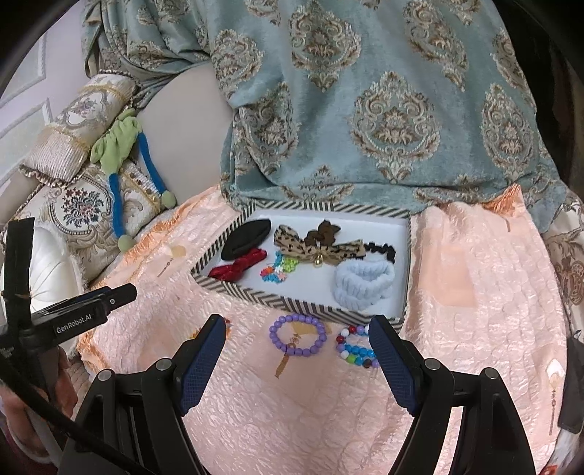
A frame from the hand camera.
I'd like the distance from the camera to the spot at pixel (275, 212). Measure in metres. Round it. Its depth is about 0.48m.
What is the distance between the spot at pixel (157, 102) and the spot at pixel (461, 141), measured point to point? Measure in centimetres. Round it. Somewhere around 99cm.
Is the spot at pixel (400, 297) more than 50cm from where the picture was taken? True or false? False.
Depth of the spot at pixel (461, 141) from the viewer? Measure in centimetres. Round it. Estimated at 33cm.
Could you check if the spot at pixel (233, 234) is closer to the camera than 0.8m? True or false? True.
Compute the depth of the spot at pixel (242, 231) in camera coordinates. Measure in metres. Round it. Roughly 0.40m.
